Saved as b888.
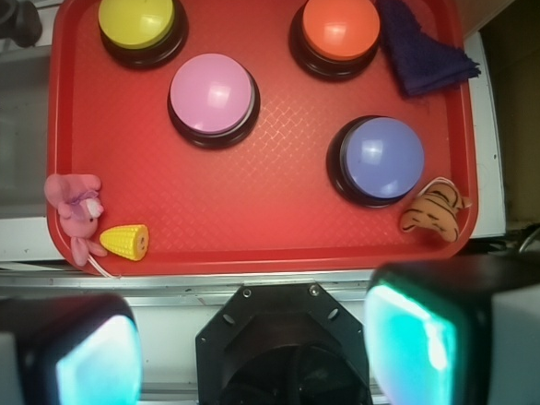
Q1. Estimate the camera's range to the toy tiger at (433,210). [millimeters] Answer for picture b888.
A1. 273

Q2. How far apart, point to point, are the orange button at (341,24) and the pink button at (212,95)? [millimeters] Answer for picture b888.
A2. 133

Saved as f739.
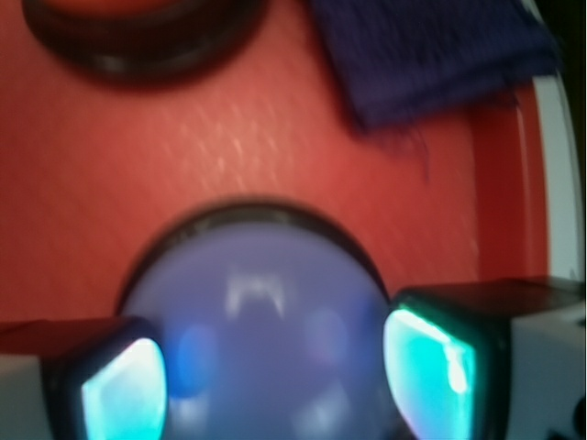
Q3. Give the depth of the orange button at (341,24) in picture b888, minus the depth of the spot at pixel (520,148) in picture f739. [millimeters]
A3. 175

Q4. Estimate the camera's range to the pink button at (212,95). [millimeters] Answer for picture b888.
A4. 262

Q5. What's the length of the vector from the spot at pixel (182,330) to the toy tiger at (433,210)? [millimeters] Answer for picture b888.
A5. 259

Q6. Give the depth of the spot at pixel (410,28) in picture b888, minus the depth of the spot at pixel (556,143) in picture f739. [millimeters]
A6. 172

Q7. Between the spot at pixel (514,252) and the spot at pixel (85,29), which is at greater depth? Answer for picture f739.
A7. spot at pixel (514,252)

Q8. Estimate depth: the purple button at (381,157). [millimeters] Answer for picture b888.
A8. 270

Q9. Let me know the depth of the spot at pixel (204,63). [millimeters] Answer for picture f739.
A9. 98

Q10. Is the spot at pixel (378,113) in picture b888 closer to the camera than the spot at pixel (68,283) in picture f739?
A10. no

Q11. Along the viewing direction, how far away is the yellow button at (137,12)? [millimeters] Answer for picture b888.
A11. 262

